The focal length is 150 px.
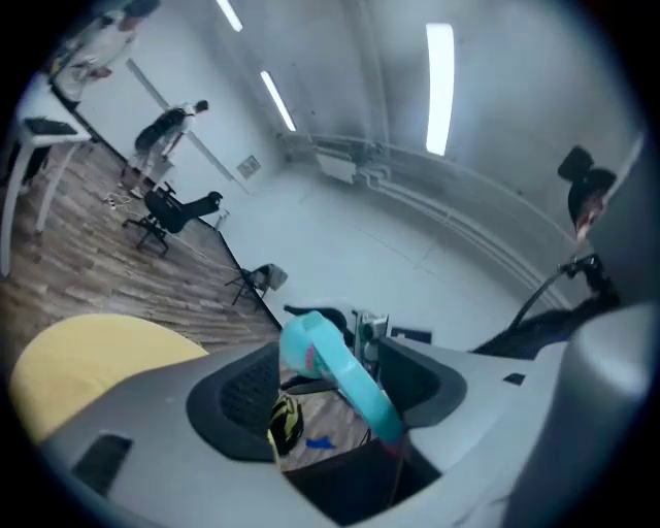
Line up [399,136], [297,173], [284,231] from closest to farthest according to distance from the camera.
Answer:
[399,136] < [284,231] < [297,173]

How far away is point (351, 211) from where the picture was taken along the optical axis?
3252 mm

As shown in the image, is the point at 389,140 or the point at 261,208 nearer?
the point at 389,140

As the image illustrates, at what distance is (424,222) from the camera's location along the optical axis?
2.697 m

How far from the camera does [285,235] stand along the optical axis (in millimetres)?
3480

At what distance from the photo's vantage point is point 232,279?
288.1cm

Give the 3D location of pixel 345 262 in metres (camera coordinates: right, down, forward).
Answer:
(0.270, -0.001, 2.830)

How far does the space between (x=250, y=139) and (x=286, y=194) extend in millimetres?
2053

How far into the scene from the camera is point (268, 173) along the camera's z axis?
465.3 centimetres

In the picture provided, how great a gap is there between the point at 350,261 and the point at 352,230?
0.672 metres

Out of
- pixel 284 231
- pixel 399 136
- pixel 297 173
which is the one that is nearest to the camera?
pixel 399 136

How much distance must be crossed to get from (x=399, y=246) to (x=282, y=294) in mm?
2375

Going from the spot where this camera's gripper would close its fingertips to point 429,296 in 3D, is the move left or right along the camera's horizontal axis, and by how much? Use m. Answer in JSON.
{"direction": "right", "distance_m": 1.549}

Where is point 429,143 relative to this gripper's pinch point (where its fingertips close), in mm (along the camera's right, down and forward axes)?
(1132, -1433, 1263)

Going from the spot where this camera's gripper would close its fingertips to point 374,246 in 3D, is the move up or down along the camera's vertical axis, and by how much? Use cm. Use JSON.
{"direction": "up", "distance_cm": 33.9}

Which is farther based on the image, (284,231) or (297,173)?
(297,173)

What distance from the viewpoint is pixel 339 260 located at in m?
2.880

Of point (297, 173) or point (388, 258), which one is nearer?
point (388, 258)

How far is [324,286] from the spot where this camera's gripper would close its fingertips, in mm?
2680

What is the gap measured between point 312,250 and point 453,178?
9.794 ft

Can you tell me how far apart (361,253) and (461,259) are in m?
1.797

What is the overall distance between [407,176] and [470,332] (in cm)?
303.7

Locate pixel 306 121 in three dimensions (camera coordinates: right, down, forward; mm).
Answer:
(-625, -3631, 3168)

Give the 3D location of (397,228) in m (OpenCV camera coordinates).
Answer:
(1.265, -0.652, 2.810)

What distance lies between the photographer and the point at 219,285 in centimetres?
231.5

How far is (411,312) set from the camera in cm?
220.2

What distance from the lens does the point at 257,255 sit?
349.2 centimetres
